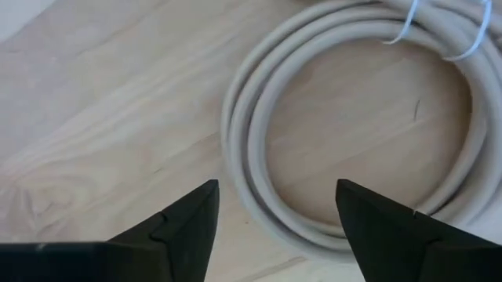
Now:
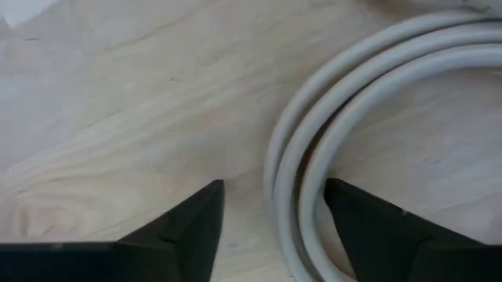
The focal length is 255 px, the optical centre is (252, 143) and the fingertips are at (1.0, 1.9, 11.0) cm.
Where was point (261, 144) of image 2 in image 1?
[209, 116]
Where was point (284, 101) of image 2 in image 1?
[226, 79]
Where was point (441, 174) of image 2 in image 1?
[358, 122]
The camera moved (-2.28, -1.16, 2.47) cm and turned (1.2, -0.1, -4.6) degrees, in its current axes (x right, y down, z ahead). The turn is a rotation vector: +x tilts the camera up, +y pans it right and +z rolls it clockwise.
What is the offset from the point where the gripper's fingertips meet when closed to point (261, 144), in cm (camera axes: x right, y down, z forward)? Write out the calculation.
Match in image 1: (209, 116)
Lens distortion: small
Without the rotation = (209, 116) rotated by (-1.2, 0.1, 4.6) degrees = (212, 118)
Disparity in x = 212 - 261 = -49 px
Pixels from centre = 212 - 252 = -40 px
Depth = (focal length * move right - pixels from centre * move ahead) / disparity = (255 * (-2.28) - (-40) * 2.47) / (-49) = (-581.4 - (-98.8)) / (-49) = -482.6 / (-49) = 9.8 cm
Right of the camera = (x - centre x) * depth / focal length = (261 - 252) * 9.8 / 255 = 0.3 cm
Down from the camera = (y - centre y) * depth / focal length = (144 - 143) * 9.8 / 255 = 0.0 cm
Offset = (right, down, depth) - fingertips = (0.3, 0.0, 9.8) - (1.0, 1.9, 11.0) = (-0.7, -1.9, -1.2) cm
Is that point where the fingertips would close? no
